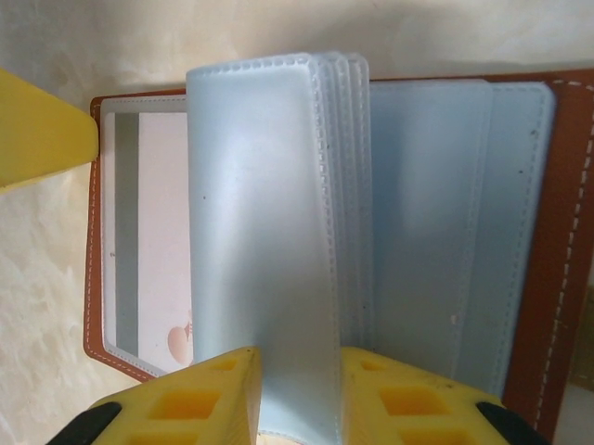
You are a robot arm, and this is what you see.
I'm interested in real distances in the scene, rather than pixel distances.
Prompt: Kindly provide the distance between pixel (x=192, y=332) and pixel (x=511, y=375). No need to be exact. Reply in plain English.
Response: Somewhere around 0.08 m.

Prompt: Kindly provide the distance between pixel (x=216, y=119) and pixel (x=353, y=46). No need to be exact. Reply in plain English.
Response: Somewhere around 0.04 m.

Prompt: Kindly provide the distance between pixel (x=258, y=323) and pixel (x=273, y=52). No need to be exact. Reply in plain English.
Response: Somewhere around 0.07 m.

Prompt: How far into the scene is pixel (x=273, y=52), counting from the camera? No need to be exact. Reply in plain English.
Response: Pixel (x=273, y=52) sits about 0.10 m away.

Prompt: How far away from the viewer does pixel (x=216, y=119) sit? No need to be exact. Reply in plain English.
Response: That's 0.09 m.

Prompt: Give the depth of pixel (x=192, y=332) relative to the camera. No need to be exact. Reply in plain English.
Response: It's 0.11 m away.

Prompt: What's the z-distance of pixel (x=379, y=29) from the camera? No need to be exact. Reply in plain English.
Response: It's about 0.09 m away.

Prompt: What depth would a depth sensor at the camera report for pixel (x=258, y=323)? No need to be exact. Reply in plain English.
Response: Pixel (x=258, y=323) sits about 0.09 m away.

